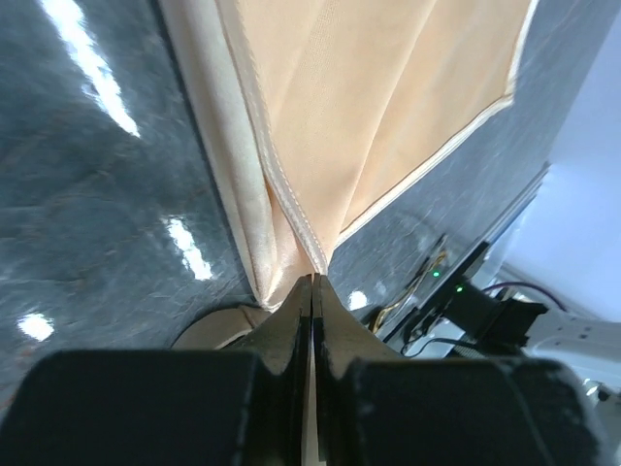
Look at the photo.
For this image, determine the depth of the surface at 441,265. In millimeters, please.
459 millimeters.
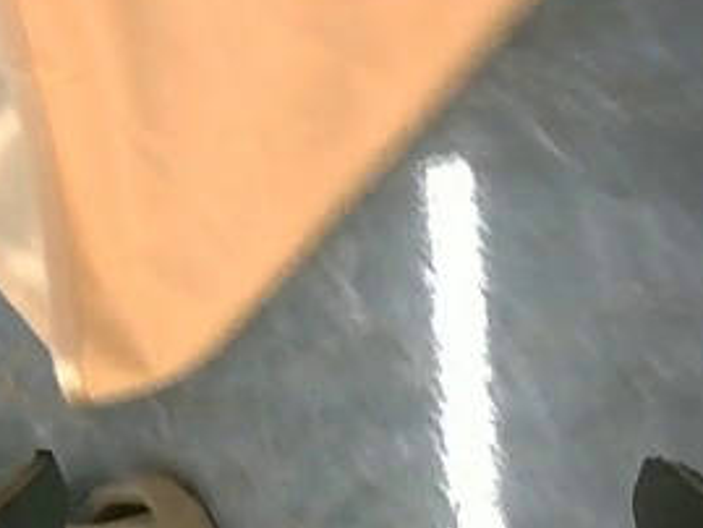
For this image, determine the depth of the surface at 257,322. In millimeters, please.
337 millimeters.
